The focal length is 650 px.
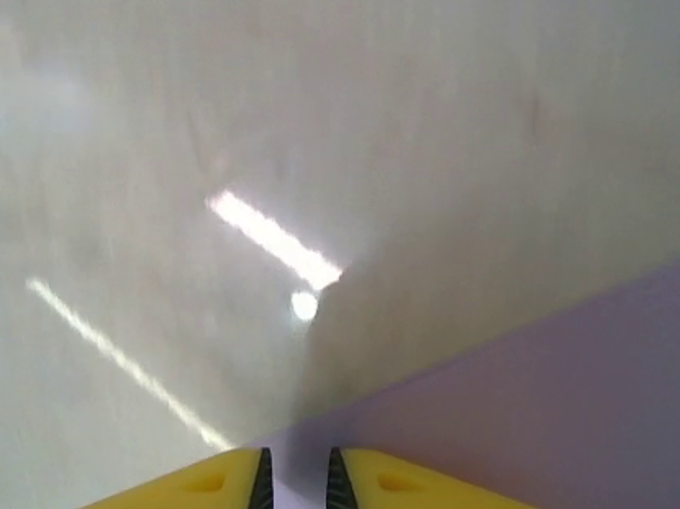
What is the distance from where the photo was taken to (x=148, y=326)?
0.333 feet

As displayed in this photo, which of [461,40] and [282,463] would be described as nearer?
[461,40]

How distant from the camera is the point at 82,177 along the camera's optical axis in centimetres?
9.8

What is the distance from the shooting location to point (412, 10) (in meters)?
0.072

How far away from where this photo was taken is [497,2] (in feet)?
0.225

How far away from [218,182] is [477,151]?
3.6cm

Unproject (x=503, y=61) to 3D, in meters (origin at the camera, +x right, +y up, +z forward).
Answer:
(0.018, 0.021, 0.070)

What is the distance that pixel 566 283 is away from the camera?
0.075m

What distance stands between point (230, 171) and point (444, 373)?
1.54 inches

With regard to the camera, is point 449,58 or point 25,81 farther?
point 25,81

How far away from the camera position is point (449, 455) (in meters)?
0.087

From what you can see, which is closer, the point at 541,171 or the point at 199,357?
the point at 541,171

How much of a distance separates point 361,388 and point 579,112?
4.5cm

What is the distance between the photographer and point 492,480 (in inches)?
3.36

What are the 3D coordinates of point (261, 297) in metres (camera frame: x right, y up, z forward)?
(-0.011, -0.006, 0.091)

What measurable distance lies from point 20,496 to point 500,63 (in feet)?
0.410

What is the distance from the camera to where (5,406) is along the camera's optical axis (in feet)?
0.404

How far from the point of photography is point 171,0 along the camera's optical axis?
8.3cm

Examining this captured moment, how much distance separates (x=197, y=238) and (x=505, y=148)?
4.5 centimetres

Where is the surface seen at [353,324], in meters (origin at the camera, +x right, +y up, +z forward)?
(0.002, -0.009, 0.087)
